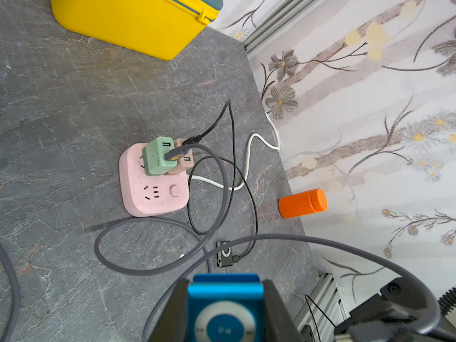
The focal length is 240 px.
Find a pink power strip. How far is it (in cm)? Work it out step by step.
Position in the image: (158, 194)
Opposite edges: (120, 182), (186, 173)
Size in the image = √((186 − 120)² + (182 − 173)²) = 67 px
Physical size ≈ 10.2 cm
Depth = focal length × physical size / size in the image = 240 × 10.2 / 67 = 36.5 cm
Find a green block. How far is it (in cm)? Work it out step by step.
Position in the image: (160, 146)
Opposite edges: (156, 138), (162, 174)
Size in the image = √((162 − 156)² + (174 − 138)²) = 36 px
Physical size ≈ 4.6 cm
Depth = focal length × physical size / size in the image = 240 × 4.6 / 36 = 30.7 cm
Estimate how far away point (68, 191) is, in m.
0.287
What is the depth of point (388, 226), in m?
0.643
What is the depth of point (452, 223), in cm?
56.2
